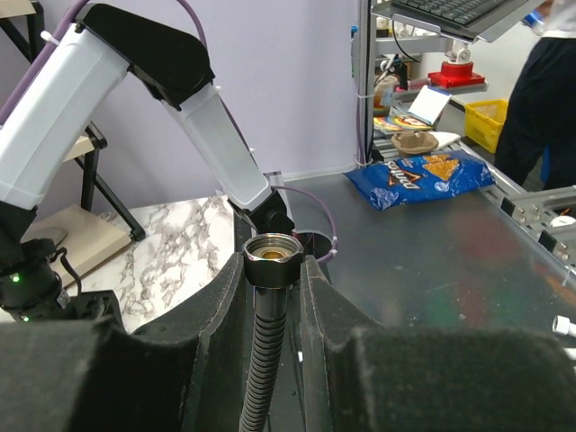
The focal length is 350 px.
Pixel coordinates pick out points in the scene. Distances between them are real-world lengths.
**how far away is the spot at pixel (380, 282) from the spot at pixel (439, 289)
A rough figure will do.**
92 mm.

**Is the spot at pixel (439, 289) at a shallower depth than the spot at pixel (407, 166)?**
Yep.

**I want to know how far the spot at pixel (132, 301) is from the camera. A rough figure will do.**
595 mm.

**distance from camera to the spot at pixel (138, 27)? A rough figure will do.**
329 mm.

**camera distance: the spot at pixel (124, 175) less than the spot at pixel (479, 312)?**
Nope.

